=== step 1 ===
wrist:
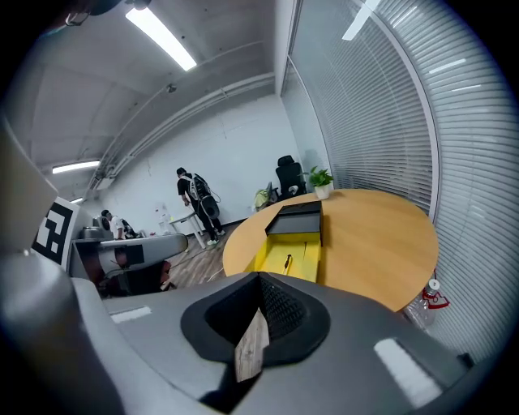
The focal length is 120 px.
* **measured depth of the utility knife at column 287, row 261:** 1.1 ft.
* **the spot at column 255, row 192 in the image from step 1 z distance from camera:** 8.8 ft.
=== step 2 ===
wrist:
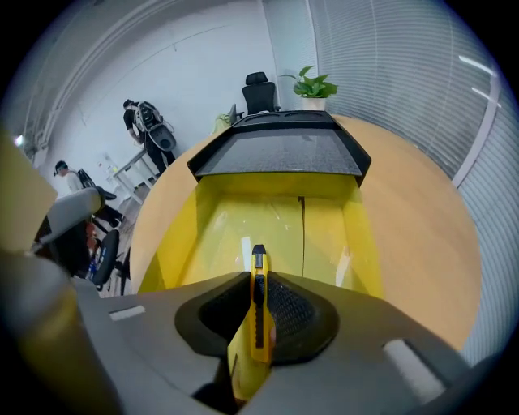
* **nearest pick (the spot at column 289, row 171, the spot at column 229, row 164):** The spot at column 289, row 171.
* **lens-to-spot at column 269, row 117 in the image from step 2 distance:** 0.7 ft.
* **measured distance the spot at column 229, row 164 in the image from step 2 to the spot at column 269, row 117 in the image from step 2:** 0.5 ft.
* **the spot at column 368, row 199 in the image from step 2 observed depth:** 0.5 ft.
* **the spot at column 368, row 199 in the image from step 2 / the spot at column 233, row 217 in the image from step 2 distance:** 0.7 ft.
